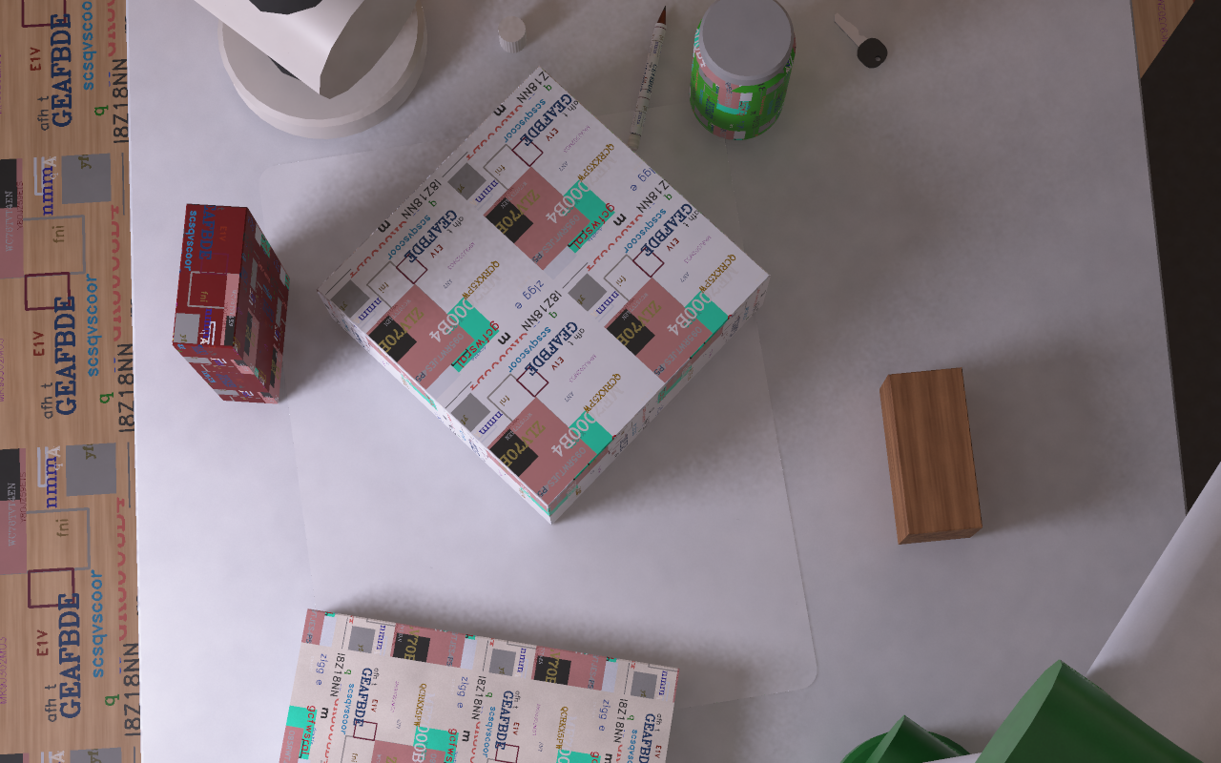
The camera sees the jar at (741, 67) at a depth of 5 feet.
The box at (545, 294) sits 5 feet from the camera.
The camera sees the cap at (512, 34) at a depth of 5 feet.
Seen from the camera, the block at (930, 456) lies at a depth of 5 feet.
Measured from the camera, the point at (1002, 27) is 5 feet away.
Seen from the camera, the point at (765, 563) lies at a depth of 5 feet.
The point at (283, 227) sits 5 feet from the camera.
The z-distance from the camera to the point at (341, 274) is 5 feet.
